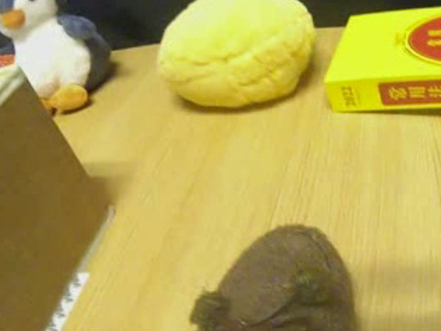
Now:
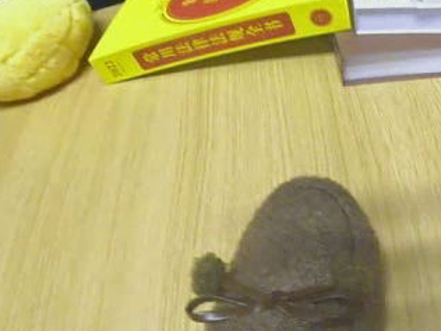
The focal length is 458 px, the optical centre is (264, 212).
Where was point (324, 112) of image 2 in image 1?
out of view
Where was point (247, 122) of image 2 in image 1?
out of view
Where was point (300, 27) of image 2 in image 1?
out of view
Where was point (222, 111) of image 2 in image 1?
out of view
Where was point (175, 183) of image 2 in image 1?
out of view
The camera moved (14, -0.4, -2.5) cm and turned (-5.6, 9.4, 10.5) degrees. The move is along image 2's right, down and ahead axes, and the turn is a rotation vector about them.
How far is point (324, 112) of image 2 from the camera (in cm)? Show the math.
In image 1: out of view, so can't triangulate
Depth by eye ~ 35.5 cm
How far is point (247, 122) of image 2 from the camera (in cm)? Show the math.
In image 1: out of view, so can't triangulate
Depth by eye ~ 36.7 cm
